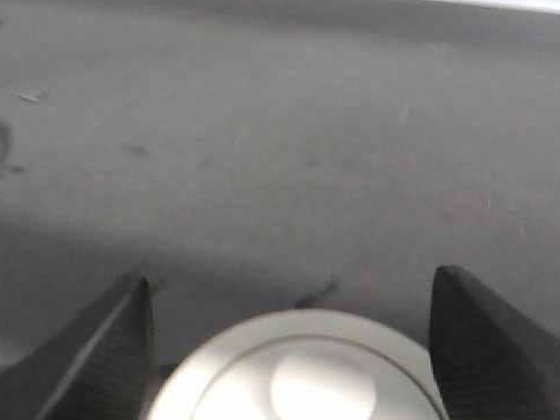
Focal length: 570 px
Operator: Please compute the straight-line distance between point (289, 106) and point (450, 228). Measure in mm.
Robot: 178 millimeters
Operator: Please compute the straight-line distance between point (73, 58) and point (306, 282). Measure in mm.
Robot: 359 millimeters
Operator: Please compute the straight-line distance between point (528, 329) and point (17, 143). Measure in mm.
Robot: 391 millimeters
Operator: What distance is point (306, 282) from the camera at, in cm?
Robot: 29.4 centimeters
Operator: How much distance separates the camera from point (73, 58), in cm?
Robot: 52.6 centimeters
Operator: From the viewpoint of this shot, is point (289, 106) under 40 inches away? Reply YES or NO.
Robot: YES
